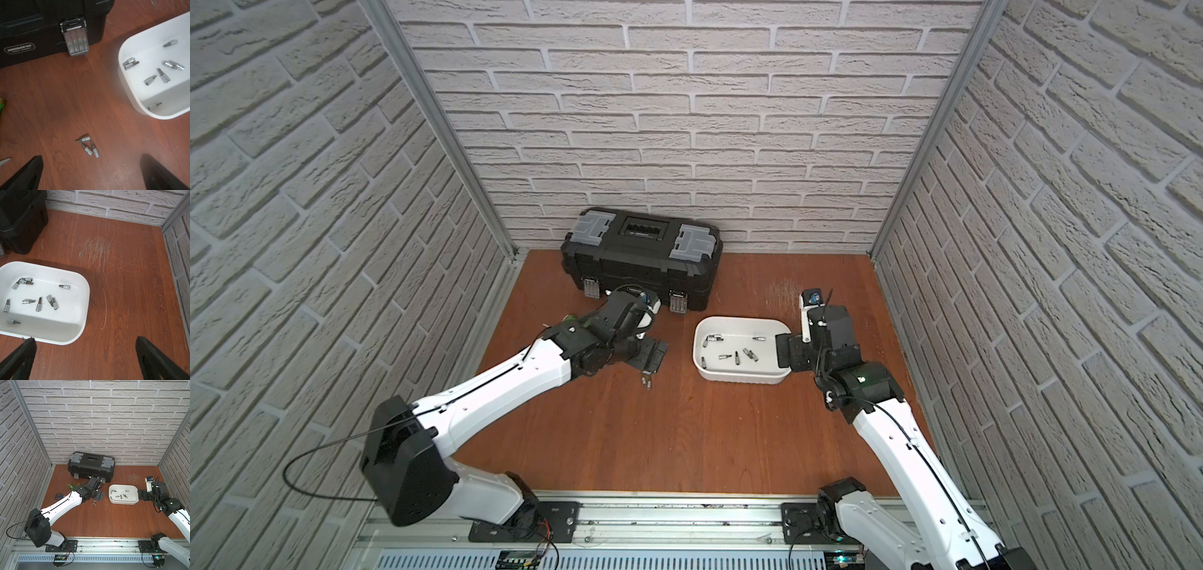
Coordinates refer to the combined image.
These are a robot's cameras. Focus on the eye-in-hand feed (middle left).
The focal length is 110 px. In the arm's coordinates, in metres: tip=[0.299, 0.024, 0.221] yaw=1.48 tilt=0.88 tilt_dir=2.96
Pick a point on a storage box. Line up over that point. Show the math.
Storage box: pixel (68, 315)
Where the gripper would land: (79, 338)
Error right in the picture: about -0.032 m
Error up in the picture: about 0.054 m
Picture right, in the arm's axes = (cos(yaw), sin(yaw)) = (cos(1.48), sin(1.48)) = (0.091, 0.996)
Picture up, in the arm's axes = (-sin(yaw), cos(yaw)) = (-0.996, 0.091)
Move = error right * picture right + error up * picture up = -0.032 * (0.091, 0.996) + 0.054 * (-0.996, 0.091) = (-0.057, -0.027) m
Goal = tip + move = (0.299, 0.024) + (-0.057, -0.027) = (0.242, -0.003) m
Distance to move = sqrt((-0.057)^2 + (-0.027)^2) = 0.063 m
Lined up before moving (within 0.02 m)? 0.063 >= 0.02, so no
